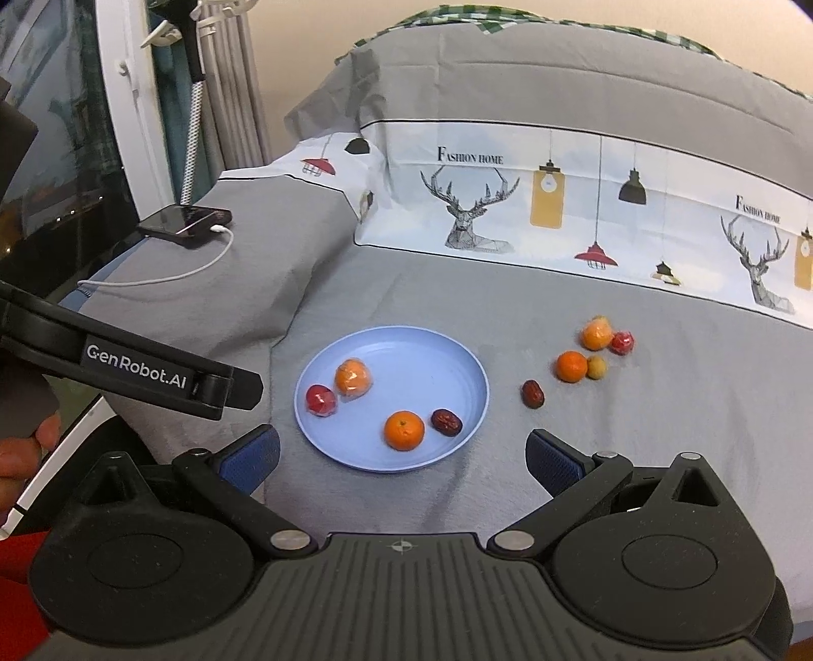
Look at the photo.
Q: Depth estimate for the date, please.
A. 681mm B. 382mm
A: B
Q: Wider than 100mm? I mean the blue plate.
A. No B. Yes
A: B
Q: Estimate the real-world distance between the bedspread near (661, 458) and the blue plate near (458, 356).
A. 413mm B. 672mm C. 156mm D. 254mm
A: D
Q: Which is nearer to the camera, would you say: the blue plate or the bedspread?
A. the bedspread B. the blue plate
A: A
